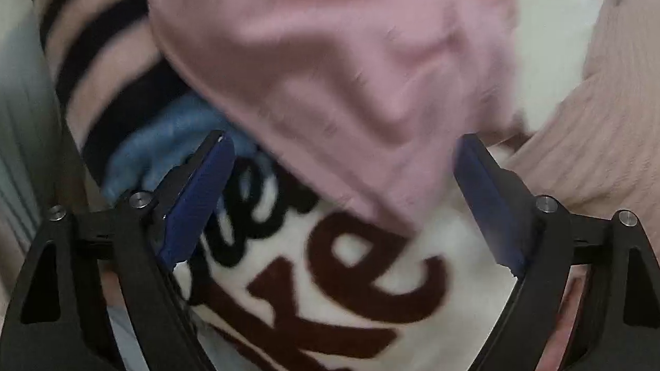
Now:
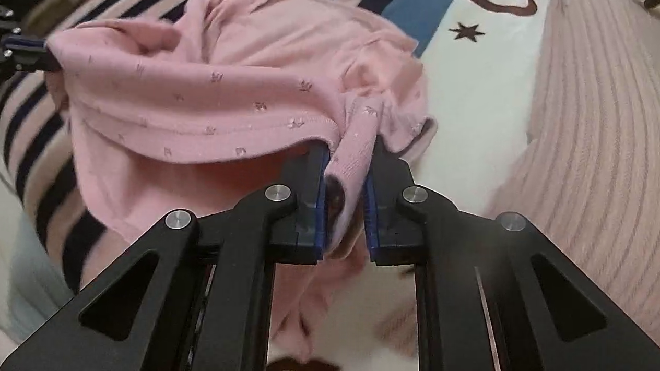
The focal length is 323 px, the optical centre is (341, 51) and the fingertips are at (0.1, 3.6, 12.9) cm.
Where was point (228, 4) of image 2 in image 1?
out of view
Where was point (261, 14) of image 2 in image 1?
out of view
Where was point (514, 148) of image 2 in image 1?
[571, 80]
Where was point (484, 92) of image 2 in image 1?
[552, 29]
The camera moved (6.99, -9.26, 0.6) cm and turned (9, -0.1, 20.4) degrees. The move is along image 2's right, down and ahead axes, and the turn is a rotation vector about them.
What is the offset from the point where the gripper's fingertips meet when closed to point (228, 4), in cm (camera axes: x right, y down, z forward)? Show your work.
Match in image 1: out of view, so can't triangulate
Depth ≈ 34.7 cm
Right of the camera ≈ -12.8 cm
Down from the camera ≈ -5.2 cm
Offset = (right, down, depth) − fingertips = (-12.8, -5.2, 34.7) − (0.1, 3.6, 12.9) = (-12.9, -8.8, 21.8) cm
Between the fingers? no
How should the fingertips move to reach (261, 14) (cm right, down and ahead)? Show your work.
Match in image 1: out of view, so can't triangulate
Depth ≈ 35.4 cm
Right of the camera ≈ -9.0 cm
Down from the camera ≈ -4.1 cm
Offset = (right, down, depth) − fingertips = (-9.0, -4.1, 35.4) − (0.1, 3.6, 12.9) = (-9.1, -7.7, 22.5) cm
Between the fingers? no
